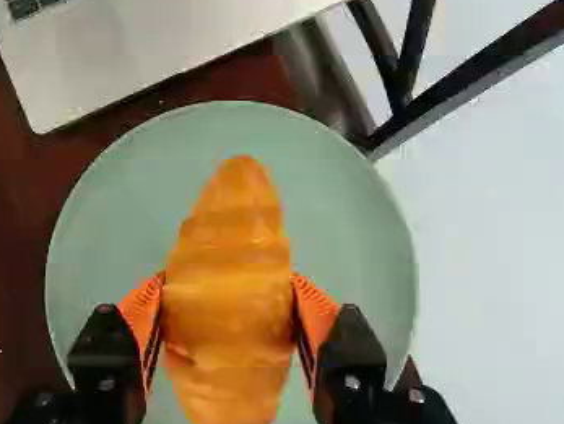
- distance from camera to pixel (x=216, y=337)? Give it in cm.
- 15.2 centimeters
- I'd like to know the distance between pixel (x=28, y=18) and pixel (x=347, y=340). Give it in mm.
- 318 millimeters
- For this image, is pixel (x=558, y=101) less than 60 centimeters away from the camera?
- no
